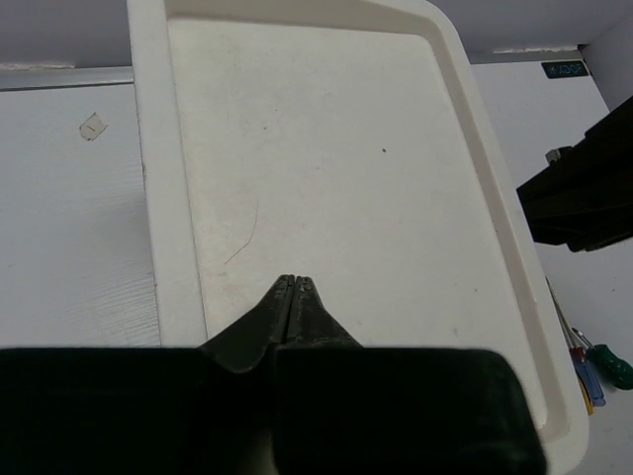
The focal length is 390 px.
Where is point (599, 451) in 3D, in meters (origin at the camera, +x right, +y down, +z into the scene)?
(0.364, 0.264, 0.482)

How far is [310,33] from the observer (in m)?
0.219

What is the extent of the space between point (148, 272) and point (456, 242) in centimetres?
30.0

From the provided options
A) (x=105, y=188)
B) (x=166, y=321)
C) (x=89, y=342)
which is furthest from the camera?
(x=105, y=188)

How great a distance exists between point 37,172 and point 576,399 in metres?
0.471

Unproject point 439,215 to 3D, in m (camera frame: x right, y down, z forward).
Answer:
(0.071, -0.014, 0.211)

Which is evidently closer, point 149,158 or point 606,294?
point 149,158

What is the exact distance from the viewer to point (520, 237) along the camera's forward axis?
0.697 ft

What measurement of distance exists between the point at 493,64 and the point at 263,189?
0.625 metres

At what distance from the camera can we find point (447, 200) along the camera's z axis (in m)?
0.216

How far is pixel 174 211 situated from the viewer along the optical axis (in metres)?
0.147

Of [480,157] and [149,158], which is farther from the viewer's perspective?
[480,157]

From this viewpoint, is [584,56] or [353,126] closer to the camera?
[353,126]

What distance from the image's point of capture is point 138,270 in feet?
1.261

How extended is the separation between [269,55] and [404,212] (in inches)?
4.32

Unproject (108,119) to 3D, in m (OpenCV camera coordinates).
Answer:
(-0.218, -0.133, 0.419)

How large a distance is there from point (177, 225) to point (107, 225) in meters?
0.286

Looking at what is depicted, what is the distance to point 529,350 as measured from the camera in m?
0.203

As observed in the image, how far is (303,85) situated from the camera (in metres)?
0.207

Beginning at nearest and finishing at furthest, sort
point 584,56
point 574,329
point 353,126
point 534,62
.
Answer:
point 353,126 < point 574,329 < point 534,62 < point 584,56

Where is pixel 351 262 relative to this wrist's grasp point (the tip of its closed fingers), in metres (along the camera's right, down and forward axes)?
(0.026, -0.007, 0.037)

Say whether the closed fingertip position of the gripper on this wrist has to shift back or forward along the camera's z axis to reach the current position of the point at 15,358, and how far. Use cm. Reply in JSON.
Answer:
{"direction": "back", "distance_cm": 11.5}

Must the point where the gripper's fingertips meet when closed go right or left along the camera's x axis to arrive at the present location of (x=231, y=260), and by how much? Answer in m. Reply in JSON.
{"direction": "left", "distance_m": 0.028}

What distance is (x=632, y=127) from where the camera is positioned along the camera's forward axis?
21.1cm

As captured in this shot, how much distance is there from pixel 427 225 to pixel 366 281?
50mm

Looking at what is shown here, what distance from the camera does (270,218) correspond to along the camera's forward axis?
0.180 meters

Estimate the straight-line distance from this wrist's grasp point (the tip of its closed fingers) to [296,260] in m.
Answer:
0.029
